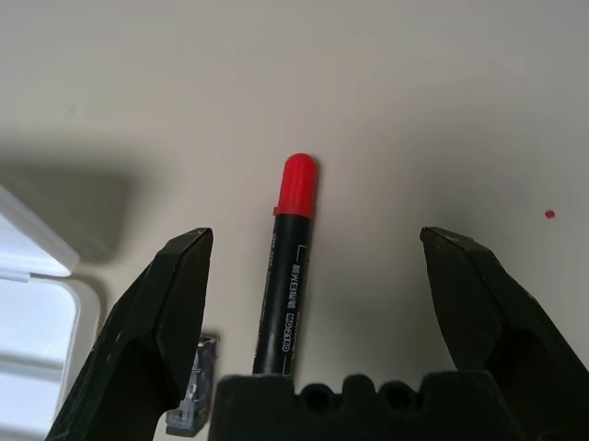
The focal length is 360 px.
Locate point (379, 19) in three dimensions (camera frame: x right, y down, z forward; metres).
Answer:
(0.051, -0.112, 0.201)

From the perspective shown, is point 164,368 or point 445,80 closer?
point 164,368

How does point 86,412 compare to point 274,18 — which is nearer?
point 86,412

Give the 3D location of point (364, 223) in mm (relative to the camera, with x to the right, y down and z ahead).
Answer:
(40, 2, 190)

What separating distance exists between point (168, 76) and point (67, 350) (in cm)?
15.9

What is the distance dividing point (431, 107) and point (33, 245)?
204mm

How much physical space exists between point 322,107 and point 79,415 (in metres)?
0.175

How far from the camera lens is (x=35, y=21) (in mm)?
227

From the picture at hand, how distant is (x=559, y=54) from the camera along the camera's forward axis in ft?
0.609

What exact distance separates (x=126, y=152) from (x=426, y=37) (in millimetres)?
181

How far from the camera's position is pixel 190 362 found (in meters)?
0.097

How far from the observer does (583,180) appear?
0.174 meters

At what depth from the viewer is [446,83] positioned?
0.191m

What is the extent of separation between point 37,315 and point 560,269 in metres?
0.266

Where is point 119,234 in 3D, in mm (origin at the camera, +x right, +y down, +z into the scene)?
(-96, 8, 204)

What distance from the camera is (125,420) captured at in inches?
2.77

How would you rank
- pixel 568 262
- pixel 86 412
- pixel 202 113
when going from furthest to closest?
pixel 202 113, pixel 568 262, pixel 86 412

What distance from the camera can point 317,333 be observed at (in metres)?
0.183

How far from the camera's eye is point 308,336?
184 millimetres

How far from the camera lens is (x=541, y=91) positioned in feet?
0.603

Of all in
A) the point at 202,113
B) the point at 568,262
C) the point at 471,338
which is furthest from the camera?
the point at 202,113

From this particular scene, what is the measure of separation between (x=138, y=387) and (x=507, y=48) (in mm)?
225

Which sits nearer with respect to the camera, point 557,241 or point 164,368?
point 164,368
